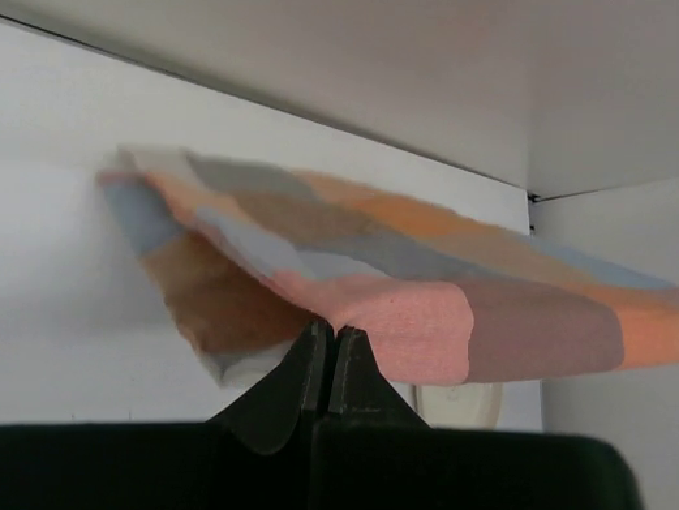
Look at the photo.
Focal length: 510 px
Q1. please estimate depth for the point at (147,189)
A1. 439mm

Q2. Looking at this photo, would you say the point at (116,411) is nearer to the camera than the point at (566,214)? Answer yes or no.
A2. yes

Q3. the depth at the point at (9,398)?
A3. 373mm

